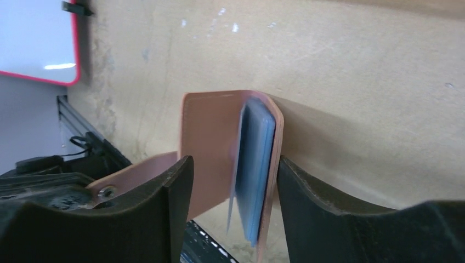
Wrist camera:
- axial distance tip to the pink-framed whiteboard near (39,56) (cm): 26.8
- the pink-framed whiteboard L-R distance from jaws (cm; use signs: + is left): 32.8
